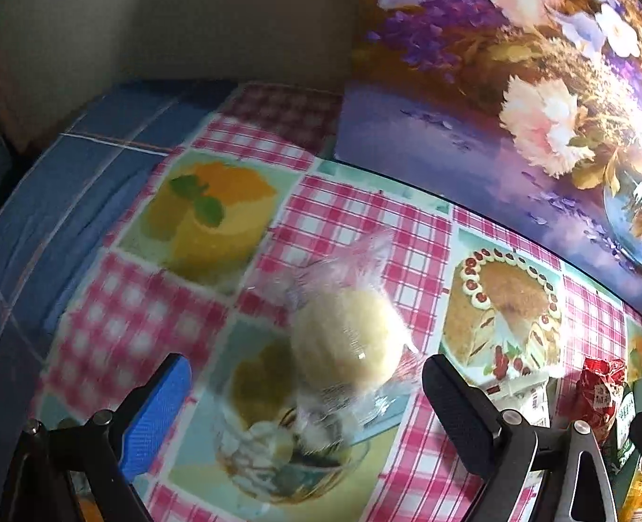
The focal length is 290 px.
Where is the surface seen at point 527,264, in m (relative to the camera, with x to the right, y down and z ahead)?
(0.172, 0.001, 0.196)

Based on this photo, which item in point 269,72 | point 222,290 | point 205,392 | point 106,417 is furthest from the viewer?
point 269,72

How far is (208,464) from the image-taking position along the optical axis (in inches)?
4.97

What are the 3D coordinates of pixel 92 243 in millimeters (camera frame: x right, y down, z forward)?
(-196, -18, 192)

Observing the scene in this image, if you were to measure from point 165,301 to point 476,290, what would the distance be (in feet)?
0.707

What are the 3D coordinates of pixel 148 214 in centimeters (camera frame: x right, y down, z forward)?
(-14.1, -4.0, 20.6)

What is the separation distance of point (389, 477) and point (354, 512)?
0.096 ft

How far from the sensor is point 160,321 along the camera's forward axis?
0.166m

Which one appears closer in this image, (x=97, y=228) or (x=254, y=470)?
(x=254, y=470)

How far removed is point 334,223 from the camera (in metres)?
0.205

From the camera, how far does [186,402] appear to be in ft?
0.468

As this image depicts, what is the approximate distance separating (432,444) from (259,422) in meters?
0.102

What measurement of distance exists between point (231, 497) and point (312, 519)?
4.8 cm

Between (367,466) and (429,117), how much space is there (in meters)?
0.231

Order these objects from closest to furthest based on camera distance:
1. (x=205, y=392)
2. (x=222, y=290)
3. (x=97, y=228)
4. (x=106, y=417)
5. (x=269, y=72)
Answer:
(x=106, y=417), (x=205, y=392), (x=222, y=290), (x=97, y=228), (x=269, y=72)

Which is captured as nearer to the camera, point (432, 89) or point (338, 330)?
point (338, 330)

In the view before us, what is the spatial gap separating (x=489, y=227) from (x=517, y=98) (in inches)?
4.34

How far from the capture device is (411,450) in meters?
0.135

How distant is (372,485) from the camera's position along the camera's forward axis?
0.125 meters

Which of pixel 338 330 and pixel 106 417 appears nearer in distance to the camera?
pixel 106 417

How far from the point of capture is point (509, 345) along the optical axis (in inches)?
6.49

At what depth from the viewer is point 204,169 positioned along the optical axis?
229 mm

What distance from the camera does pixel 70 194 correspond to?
0.726 ft
